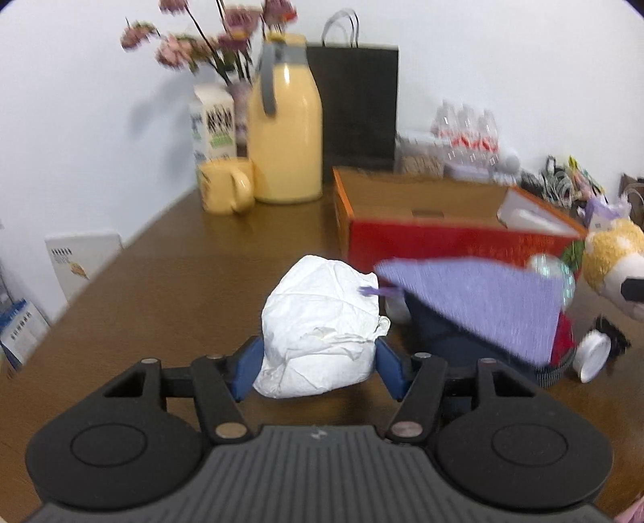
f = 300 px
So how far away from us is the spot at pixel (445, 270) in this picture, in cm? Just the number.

21.8

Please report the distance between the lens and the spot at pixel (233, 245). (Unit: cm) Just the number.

37.8

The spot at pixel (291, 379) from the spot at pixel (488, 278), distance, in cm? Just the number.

17.2

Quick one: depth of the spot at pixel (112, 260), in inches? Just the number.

13.5

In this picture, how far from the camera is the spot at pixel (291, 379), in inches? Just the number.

5.4

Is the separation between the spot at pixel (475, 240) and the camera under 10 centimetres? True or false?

False.

